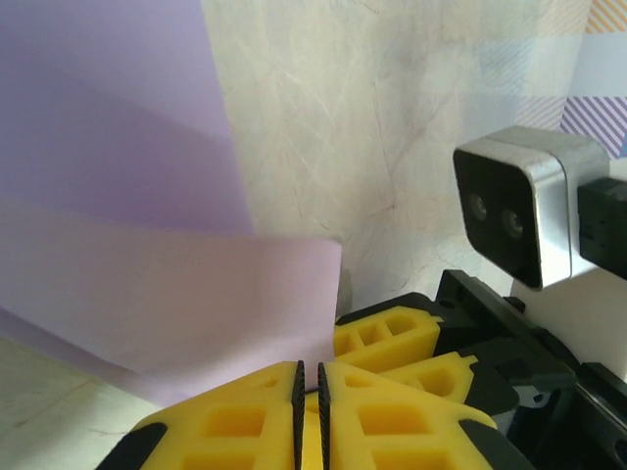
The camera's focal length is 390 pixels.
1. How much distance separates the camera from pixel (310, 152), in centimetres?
Relative to the camera, pixel (310, 152) sits at a depth of 12.3 cm.
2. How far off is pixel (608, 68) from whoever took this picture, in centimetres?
The z-distance from the camera to pixel (608, 68) is 52.1 cm.
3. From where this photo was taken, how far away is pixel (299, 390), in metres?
Seen from the camera, pixel (299, 390) lies at a depth of 0.076 m.
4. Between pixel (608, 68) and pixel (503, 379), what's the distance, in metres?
The distance from pixel (608, 68) to pixel (503, 379) is 0.607 m.
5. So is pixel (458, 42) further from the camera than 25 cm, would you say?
no
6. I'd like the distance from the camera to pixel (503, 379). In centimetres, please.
In camera coordinates, pixel (503, 379) has a depth of 11.0 cm.
